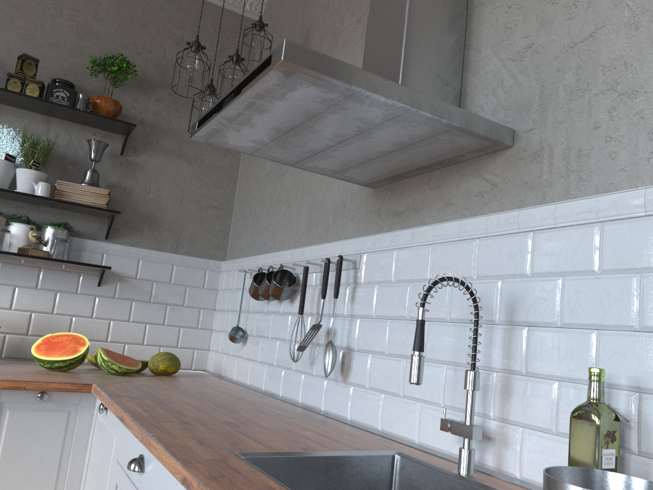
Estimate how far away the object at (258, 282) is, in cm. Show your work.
Edge pixels: (259, 267), (257, 300)
Actual span ~ 15.7 cm
Span in pixels = sqrt((259 - 257)**2 + (300 - 267)**2) = 33 px
Focal length ~ 560 px
Depth = focal length * actual span / span in pixels = 560 * 15.7 / 33 = 266.4 cm
